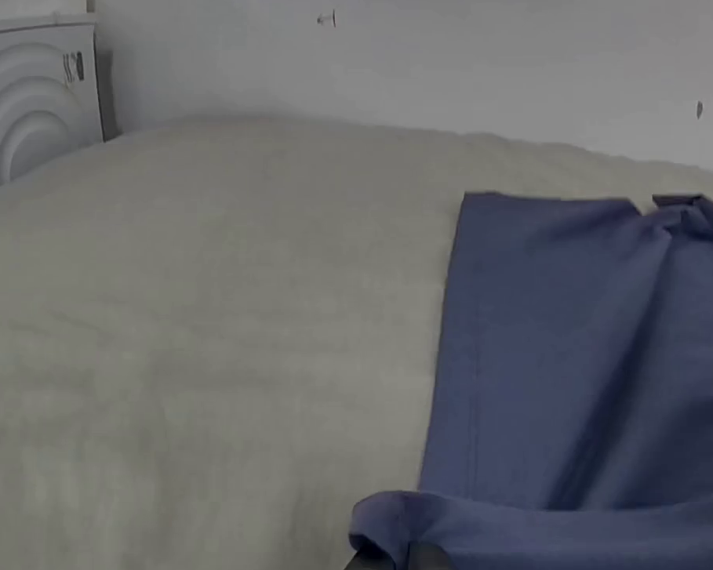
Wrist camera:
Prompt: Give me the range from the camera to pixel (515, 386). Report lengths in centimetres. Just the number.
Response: 19.9

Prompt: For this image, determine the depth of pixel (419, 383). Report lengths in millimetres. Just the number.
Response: 201

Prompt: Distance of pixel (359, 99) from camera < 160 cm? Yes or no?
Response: yes

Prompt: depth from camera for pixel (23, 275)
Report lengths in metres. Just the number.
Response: 0.304

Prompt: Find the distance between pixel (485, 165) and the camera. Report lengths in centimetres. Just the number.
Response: 61.4

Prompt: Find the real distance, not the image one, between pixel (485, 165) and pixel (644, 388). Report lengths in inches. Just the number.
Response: 18.9

